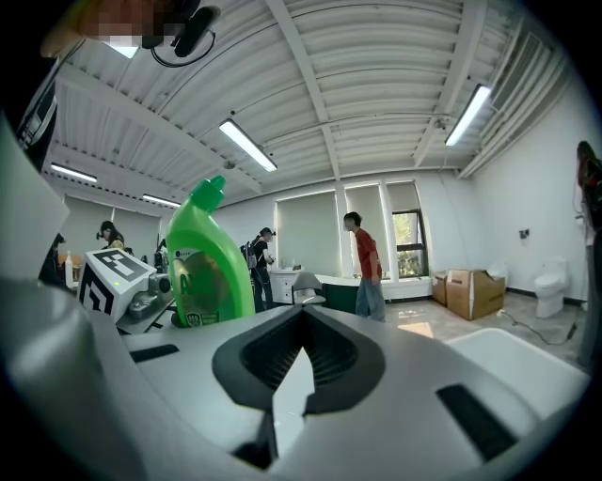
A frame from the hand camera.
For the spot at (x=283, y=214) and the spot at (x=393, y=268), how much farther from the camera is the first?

0.99 m.

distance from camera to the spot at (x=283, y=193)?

3.43 m.

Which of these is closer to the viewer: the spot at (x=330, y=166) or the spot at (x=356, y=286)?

The spot at (x=356, y=286).

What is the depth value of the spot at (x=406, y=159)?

2.31 m.

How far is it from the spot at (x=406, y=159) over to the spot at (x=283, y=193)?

2.89 m.

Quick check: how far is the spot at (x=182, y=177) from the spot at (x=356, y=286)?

4.07 m.

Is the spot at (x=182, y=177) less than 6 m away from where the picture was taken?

Yes.

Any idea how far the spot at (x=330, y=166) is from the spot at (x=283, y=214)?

1.56 m.

